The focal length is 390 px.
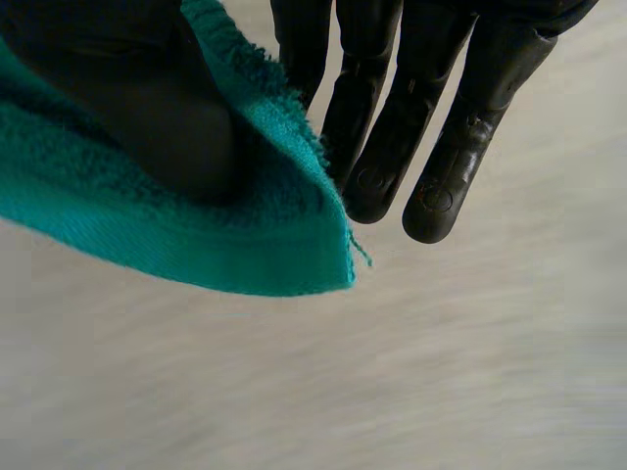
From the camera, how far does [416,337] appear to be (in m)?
0.621

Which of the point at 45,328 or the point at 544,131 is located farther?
the point at 544,131

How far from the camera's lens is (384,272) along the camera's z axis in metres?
0.593

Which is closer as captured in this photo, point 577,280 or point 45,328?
point 45,328

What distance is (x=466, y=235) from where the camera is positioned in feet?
2.039

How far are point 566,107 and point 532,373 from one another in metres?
0.464

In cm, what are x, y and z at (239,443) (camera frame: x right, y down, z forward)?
(-10.5, 31.4, 57.0)

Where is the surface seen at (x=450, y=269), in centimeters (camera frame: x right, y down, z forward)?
(22.6, 6.1, 62.2)

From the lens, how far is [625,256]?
2.314 ft

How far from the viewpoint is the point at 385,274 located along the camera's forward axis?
0.594 meters

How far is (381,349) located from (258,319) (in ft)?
0.668

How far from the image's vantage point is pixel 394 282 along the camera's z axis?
59.9 cm

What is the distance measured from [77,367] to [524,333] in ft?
2.306

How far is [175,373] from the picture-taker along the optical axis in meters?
0.535

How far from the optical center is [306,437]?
595 millimetres

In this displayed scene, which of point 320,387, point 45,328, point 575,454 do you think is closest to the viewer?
point 45,328

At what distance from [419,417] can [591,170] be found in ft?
1.696

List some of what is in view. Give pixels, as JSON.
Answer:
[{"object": "towel", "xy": [147, 236]}]
